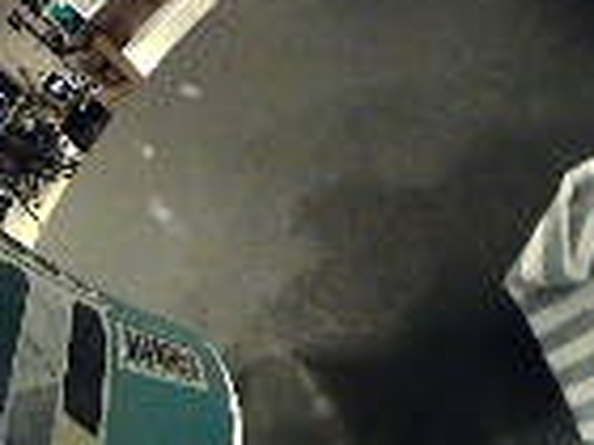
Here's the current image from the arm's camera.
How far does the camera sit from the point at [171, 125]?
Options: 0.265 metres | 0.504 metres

0.265 metres

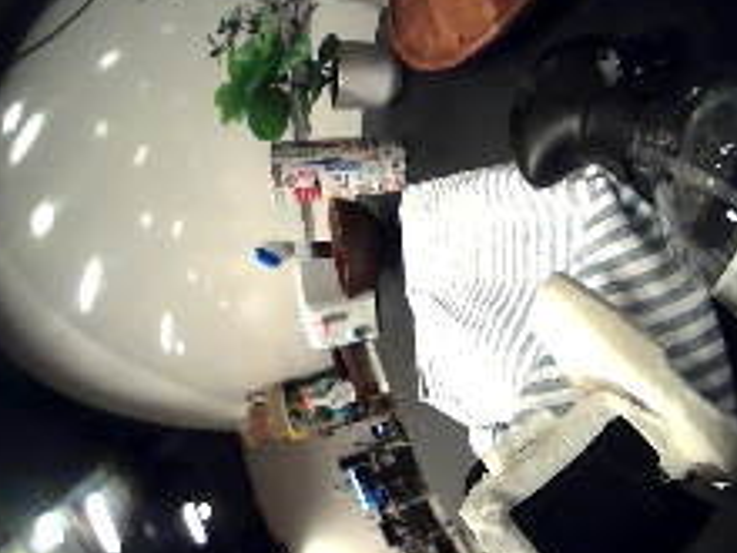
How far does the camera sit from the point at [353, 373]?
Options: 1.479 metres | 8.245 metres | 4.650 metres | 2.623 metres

1.479 metres

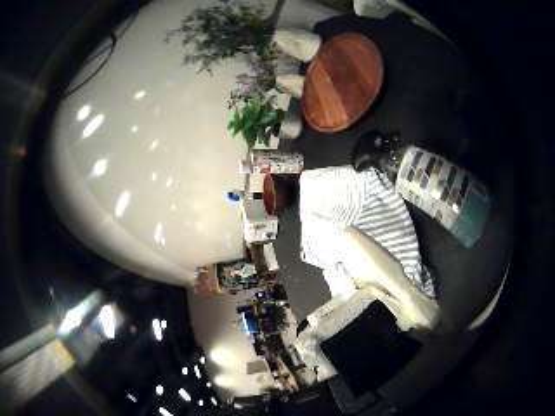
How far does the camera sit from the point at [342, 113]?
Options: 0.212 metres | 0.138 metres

0.212 metres

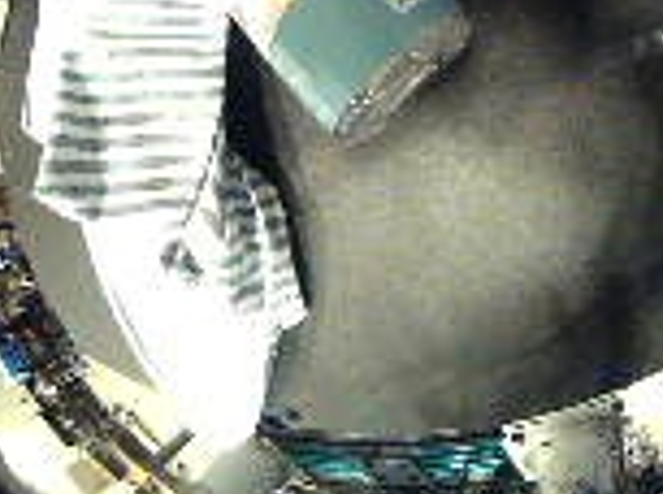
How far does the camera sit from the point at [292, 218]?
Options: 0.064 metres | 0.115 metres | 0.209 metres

0.209 metres

